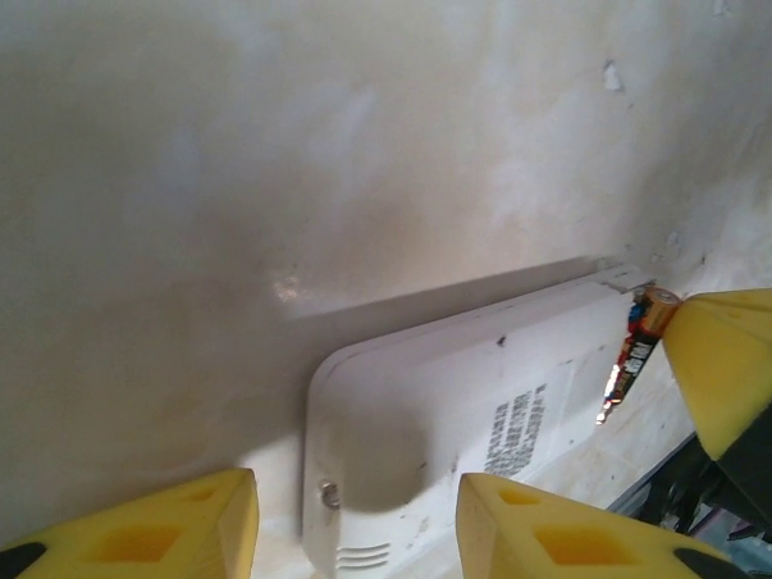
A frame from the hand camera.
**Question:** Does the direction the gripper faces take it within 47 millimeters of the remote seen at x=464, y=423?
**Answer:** Yes

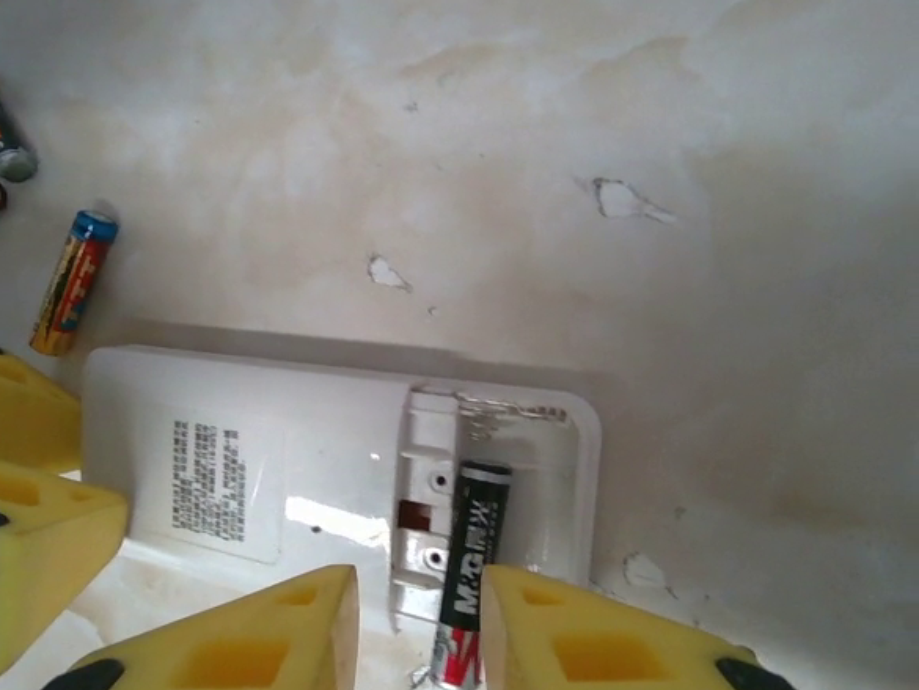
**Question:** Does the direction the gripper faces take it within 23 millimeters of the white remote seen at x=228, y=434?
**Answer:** No

